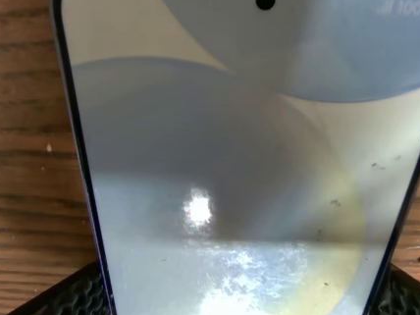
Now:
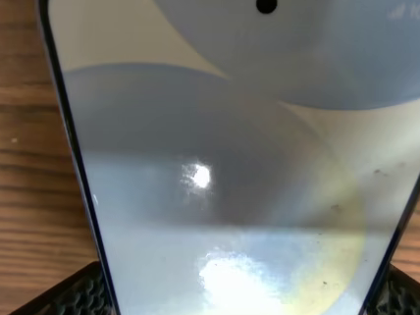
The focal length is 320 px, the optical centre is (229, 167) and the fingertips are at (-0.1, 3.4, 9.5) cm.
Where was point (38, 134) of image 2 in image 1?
[17, 177]
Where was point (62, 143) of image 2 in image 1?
[41, 185]
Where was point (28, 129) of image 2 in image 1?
[7, 172]
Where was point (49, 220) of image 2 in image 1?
[28, 259]
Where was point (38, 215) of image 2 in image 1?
[16, 255]
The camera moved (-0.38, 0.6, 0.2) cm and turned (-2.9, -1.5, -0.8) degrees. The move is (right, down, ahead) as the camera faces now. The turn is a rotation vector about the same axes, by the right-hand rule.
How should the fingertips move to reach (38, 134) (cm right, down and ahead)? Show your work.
Same point in image 1: (17, 177)
Lens distortion: small
Without the rotation = (17, 177) rotated by (2.9, 1.5, 0.8) degrees = (29, 158)
Parallax in y = 158 - 134 = 24 px
Pixels from centre = 158 - 167 = -9 px
Depth = (focal length * move down - pixels from centre * move ahead) / parallax = (320 * 0.6 - (-9) * 0.2) / 24 = (192 - (-1.8)) / 24 = 193.8 / 24 = 8.1 cm
Right of the camera = (x - centre x) * depth / focal length = (38 - 229) * 8.1 / 320 = -4.8 cm
Down from the camera = (y - centre y) * depth / focal length = (134 - 167) * 8.1 / 320 = -0.8 cm
Offset = (right, down, depth) - fingertips = (-4.8, -0.8, 8.1) - (-0.1, 3.4, 9.5) = (-4.7, -4.2, -1.4) cm
If I closed now, would that point be between the fingertips? no
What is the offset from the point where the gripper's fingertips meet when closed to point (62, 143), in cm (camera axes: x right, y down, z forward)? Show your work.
Same point in image 1: (41, 185)
Lens distortion: small
Without the rotation = (41, 185) rotated by (2.9, 1.5, 0.8) degrees = (52, 166)
Parallax in y = 166 - 143 = 23 px
Pixels from centre = 166 - 167 = -1 px
Depth = (focal length * move down - pixels from centre * move ahead) / parallax = (320 * 0.6 - (-1) * 0.2) / 23 = (192 - (-0.2)) / 23 = 192.2 / 23 = 8.4 cm
Right of the camera = (x - centre x) * depth / focal length = (62 - 229) * 8.4 / 320 = -4.4 cm
Down from the camera = (y - centre y) * depth / focal length = (143 - 167) * 8.4 / 320 = -0.6 cm
Offset = (right, down, depth) - fingertips = (-4.4, -0.6, 8.4) - (-0.1, 3.4, 9.5) = (-4.3, -4.0, -1.1) cm
If I closed now, would that point be between the fingertips? no
